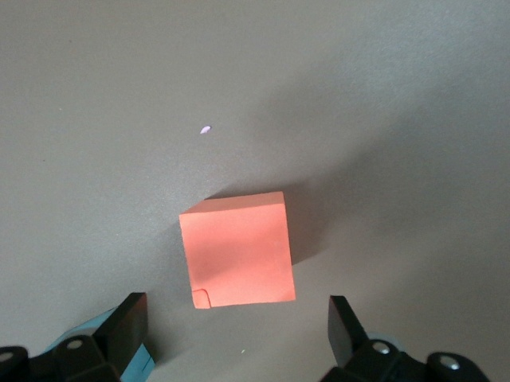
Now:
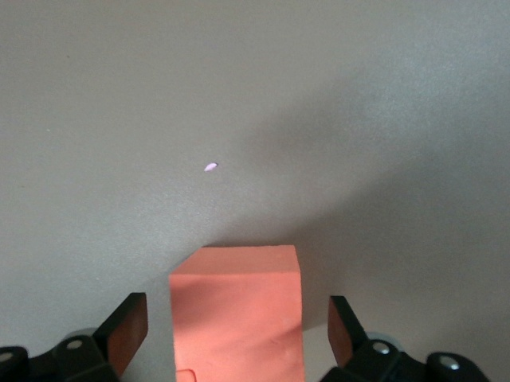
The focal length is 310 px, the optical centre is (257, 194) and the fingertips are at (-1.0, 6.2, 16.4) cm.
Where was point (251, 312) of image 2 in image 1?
[247, 238]
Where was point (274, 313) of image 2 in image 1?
[266, 237]
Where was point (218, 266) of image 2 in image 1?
[219, 207]
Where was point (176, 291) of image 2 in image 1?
[186, 227]
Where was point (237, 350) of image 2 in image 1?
[238, 269]
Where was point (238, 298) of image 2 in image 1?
[236, 228]
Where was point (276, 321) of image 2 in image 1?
[268, 244]
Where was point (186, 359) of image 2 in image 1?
[199, 282]
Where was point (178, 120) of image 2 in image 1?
[174, 91]
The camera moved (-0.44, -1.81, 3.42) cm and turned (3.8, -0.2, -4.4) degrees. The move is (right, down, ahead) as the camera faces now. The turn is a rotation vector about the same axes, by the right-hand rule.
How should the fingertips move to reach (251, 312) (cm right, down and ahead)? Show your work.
Same point in image 1: (247, 238)
Lens distortion: small
Without the rotation = (247, 238) rotated by (-3.8, 0.2, 4.4) degrees = (244, 258)
Shift in y = 258 − 312 = -54 px
Pixels from centre = 258 − 194 = 64 px
Depth = (focal length × move down − pixels from centre × move ahead) / shift = (310 × (-1.81) − 64 × 3.42) / (-54) = (-561.1 − 218.88) / (-54) = -779.98 / (-54) = 14.4 cm
Right of the camera = (x − centre x) × depth / focal length = (251 − 257) × 14.4 / 310 = -0.3 cm
Down from the camera = (y − centre y) × depth / focal length = (312 − 194) × 14.4 / 310 = 5.5 cm
Offset = (right, down, depth) − fingertips = (-0.3, 5.5, 14.4) − (-1.0, 6.2, 16.4) = (0.7, -0.7, -2.0) cm
Is that point where the fingertips would close? yes
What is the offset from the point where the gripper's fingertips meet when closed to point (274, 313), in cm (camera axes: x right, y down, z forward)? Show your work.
Same point in image 1: (266, 237)
Lens distortion: small
Without the rotation = (266, 237) rotated by (-3.8, 0.2, 4.4) degrees = (263, 259)
Shift in y = 259 − 313 = -54 px
Pixels from centre = 259 − 194 = 65 px
Depth = (focal length × move down − pixels from centre × move ahead) / shift = (310 × (-1.81) − 65 × 3.42) / (-54) = (-561.1 − 222.3) / (-54) = -783.4 / (-54) = 14.5 cm
Right of the camera = (x − centre x) × depth / focal length = (274 − 257) × 14.5 / 310 = 0.8 cm
Down from the camera = (y − centre y) × depth / focal length = (313 − 194) × 14.5 / 310 = 5.6 cm
Offset = (right, down, depth) − fingertips = (0.8, 5.6, 14.5) − (-1.0, 6.2, 16.4) = (1.8, -0.6, -1.9) cm
Is that point where the fingertips would close? yes
